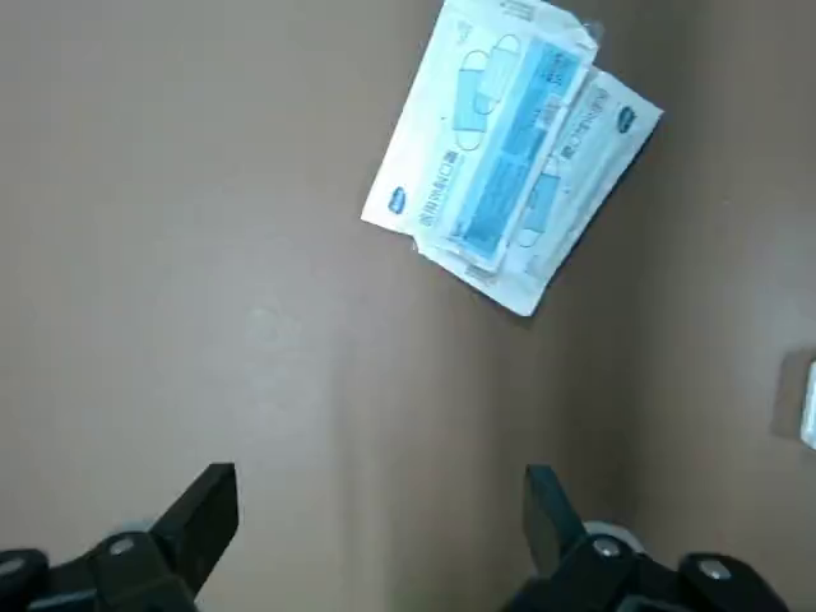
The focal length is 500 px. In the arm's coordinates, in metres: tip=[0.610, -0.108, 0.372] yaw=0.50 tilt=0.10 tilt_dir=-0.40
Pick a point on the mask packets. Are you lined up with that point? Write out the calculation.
Mask packets: pixel (510, 153)
Spot straight below the gripper: (385, 287)
Error right in the picture ~ 0.123 m
Error up in the picture ~ 0.133 m
Picture right, in the arm's axes = (cos(yaw), sin(yaw)) = (cos(0.50), sin(0.50)) = (0.878, 0.479)
Picture up, in the arm's axes = (-sin(yaw), cos(yaw)) = (-0.479, 0.878)
Move = error right * picture right + error up * picture up = 0.123 * (0.878, 0.479) + 0.133 * (-0.479, 0.878) = (0.044, 0.176) m
Goal = tip + move = (0.610, -0.108) + (0.044, 0.176) = (0.654, 0.068) m
Distance to move = sqrt(0.044**2 + 0.176**2) = 0.181 m
Lined up (within 0.02 m)? 0.181 >= 0.02, so no
